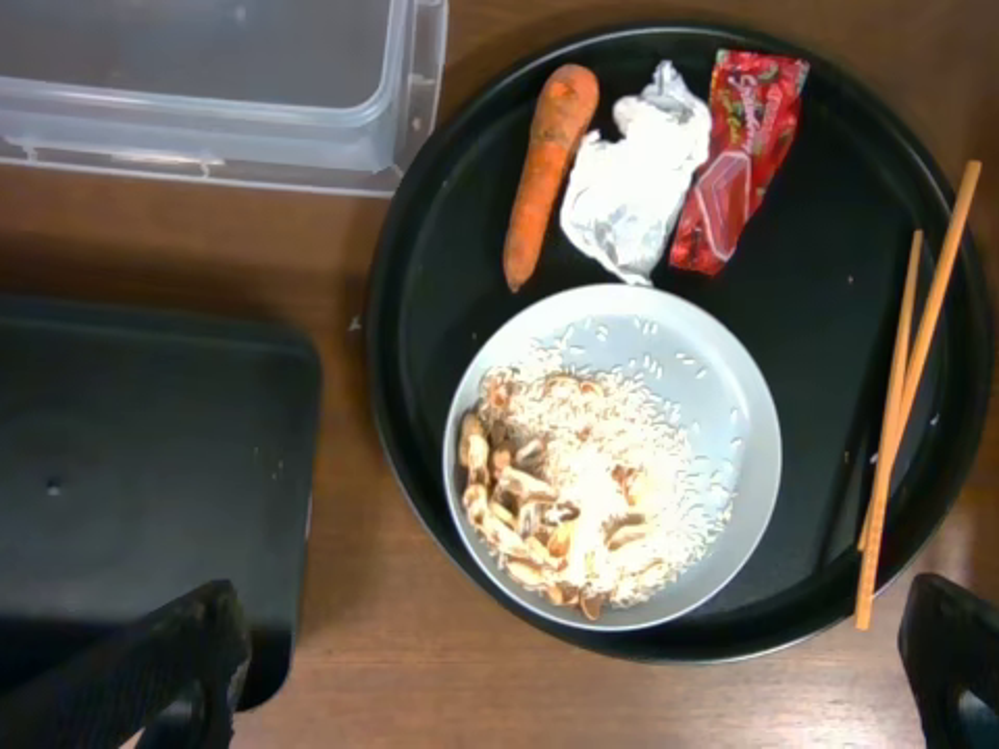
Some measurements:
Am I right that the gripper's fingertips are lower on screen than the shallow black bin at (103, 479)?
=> Yes.
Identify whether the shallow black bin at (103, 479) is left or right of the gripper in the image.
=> To center on the shallow black bin at (103, 479), the arm must translate left.
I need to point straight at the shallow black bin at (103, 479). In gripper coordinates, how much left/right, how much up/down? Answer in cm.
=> In the gripper's frame, pointing the fingers straight at the shallow black bin at (103, 479) calls for a shift of 24.9 centimetres left and 13.0 centimetres down.
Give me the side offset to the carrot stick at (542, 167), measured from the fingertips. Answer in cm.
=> The side-to-side move that centers the gripper on the carrot stick at (542, 167) is 2.0 centimetres left.
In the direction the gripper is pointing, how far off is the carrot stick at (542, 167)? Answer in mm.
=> In the pointing direction, the distance still to close between the jaws and the carrot stick at (542, 167) is 308 millimetres.
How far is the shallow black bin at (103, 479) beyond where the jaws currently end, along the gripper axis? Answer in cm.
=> Projected onto the approach axis, the distance from the fingertips to the shallow black bin at (103, 479) comes to 21.9 centimetres.
